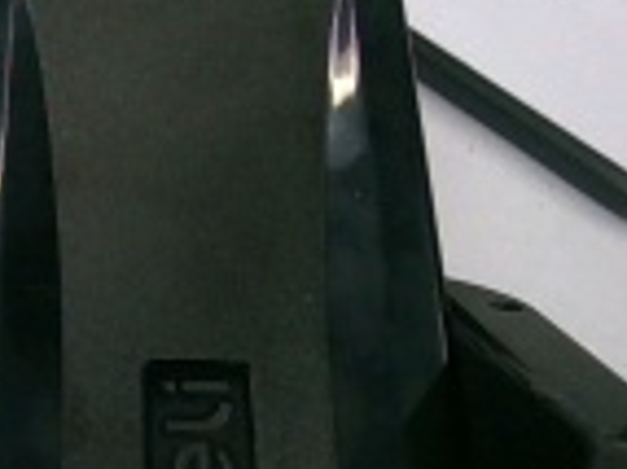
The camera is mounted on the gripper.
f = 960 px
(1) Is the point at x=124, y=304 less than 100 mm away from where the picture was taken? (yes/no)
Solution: Yes.
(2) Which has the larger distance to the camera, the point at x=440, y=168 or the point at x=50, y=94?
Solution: The point at x=440, y=168.
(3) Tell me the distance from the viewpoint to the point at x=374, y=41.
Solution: 98 mm.
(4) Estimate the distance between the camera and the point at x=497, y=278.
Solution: 146 mm.
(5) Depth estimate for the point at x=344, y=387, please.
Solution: 82 mm.
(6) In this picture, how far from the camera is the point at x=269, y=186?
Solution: 88 mm.
